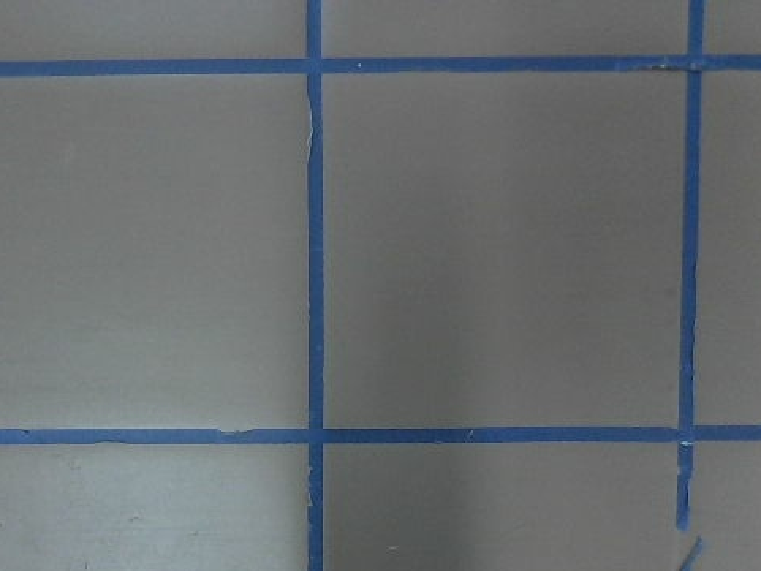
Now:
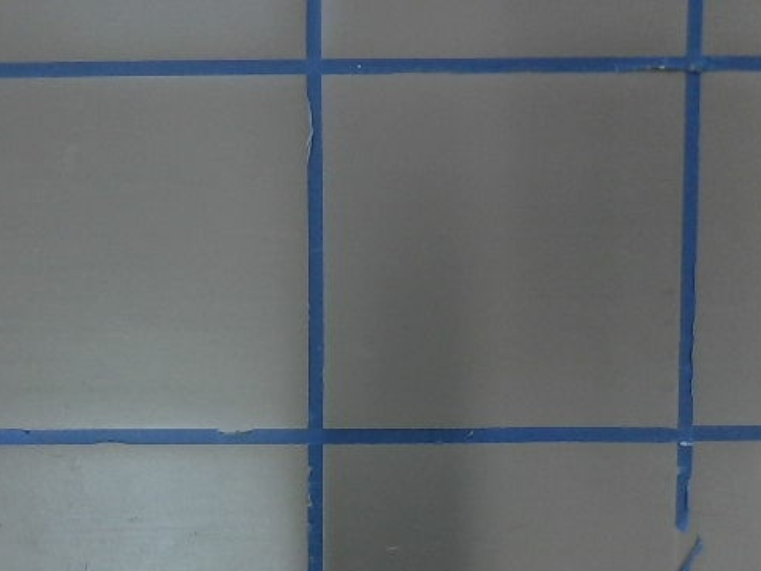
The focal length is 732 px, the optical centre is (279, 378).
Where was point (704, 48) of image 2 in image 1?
[705, 47]
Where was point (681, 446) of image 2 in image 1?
[681, 446]
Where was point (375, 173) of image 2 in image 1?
[376, 172]
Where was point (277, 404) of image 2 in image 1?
[277, 403]
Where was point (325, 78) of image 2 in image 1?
[325, 77]
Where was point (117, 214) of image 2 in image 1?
[117, 213]
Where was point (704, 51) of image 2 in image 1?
[705, 50]
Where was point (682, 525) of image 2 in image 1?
[683, 526]
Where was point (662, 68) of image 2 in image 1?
[663, 67]
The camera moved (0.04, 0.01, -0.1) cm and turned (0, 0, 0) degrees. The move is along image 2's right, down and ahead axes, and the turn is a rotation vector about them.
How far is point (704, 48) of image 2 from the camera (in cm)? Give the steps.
In image 1: (705, 47)
Lens distortion: small
Corrected for the turn = (705, 47) rotated by (0, 0, 0) degrees = (705, 47)
Disparity in x = 705 − 704 = 1 px, too small to triangulate
Depth by eye ≈ 45.9 cm
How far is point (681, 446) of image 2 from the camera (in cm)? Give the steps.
In image 1: (681, 446)
Lens distortion: small
Corrected for the turn = (681, 446) rotated by (0, 0, 0) degrees = (681, 446)
Disparity in x = 681 − 681 = 0 px, too small to triangulate
Depth by eye ≈ 47.2 cm
